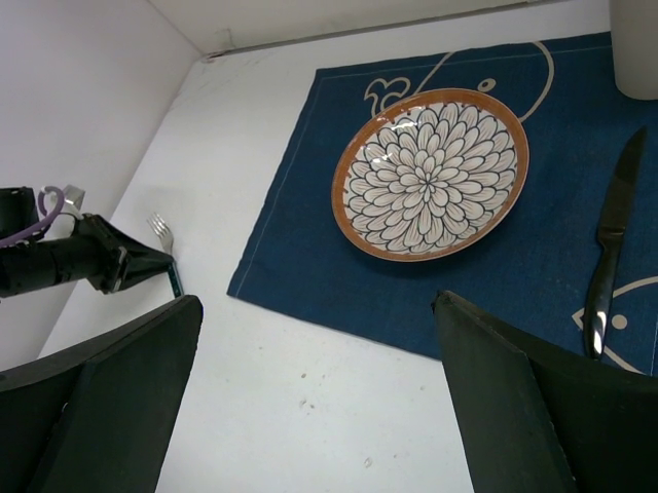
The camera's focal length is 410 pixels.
The depth at point [632, 135] is 36.1 cm.
The straight-line distance between point [537, 99] and point [505, 406] is 42.3 cm.
Between point [294, 399] and point [6, 157], the object deeper in the scene is point [6, 157].
Between point [105, 352] and point [537, 99], the one more in the foreground is point [105, 352].
Point [6, 157] and point [145, 428] are 73.6 cm apart.
A straight line from point [294, 399] to point [632, 135] would be 41.0 cm long.
